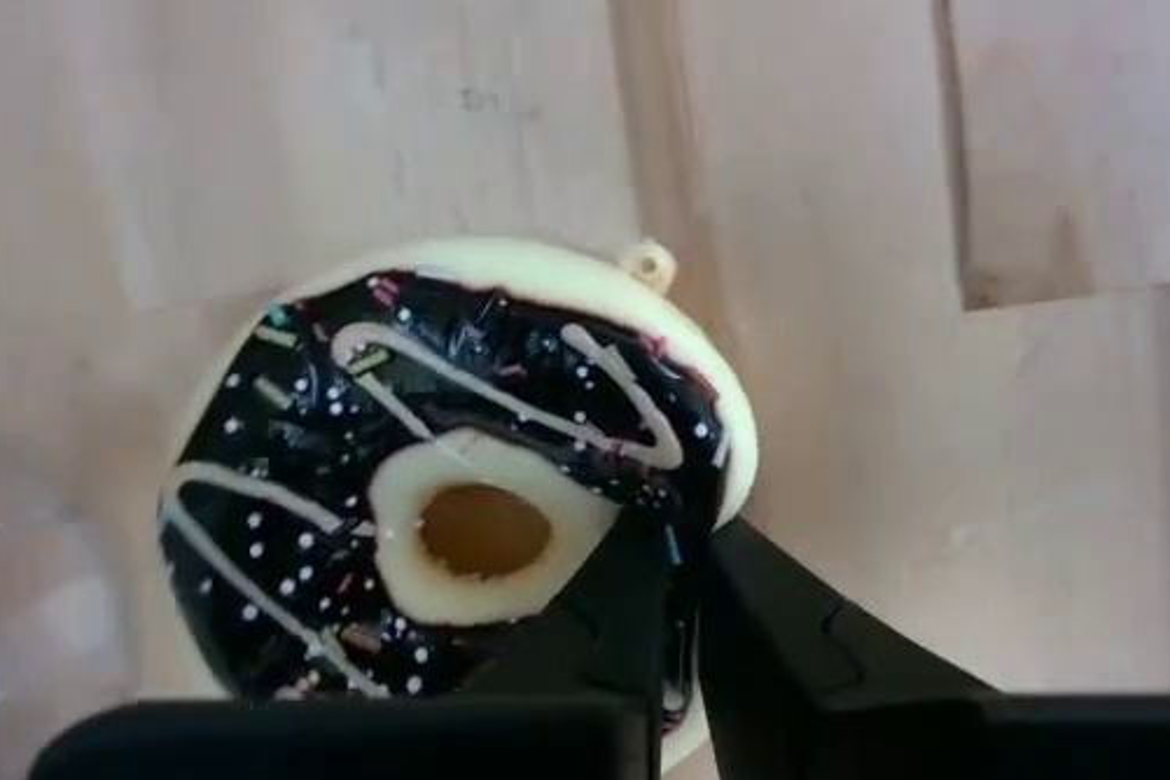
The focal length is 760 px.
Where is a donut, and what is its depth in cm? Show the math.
Pixel: (475, 395)
Endpoints: (176, 597), (686, 319)
Size in the image = sqrt((686 - 176)^2 + (597 - 319)^2) = 581 px
True size: about 7.8 cm
Depth = focal length * true size / size in the image = 760 * 7.8 / 581 = 10.2 cm
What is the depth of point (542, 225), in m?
0.115
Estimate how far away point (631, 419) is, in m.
0.095
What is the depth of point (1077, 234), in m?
0.104
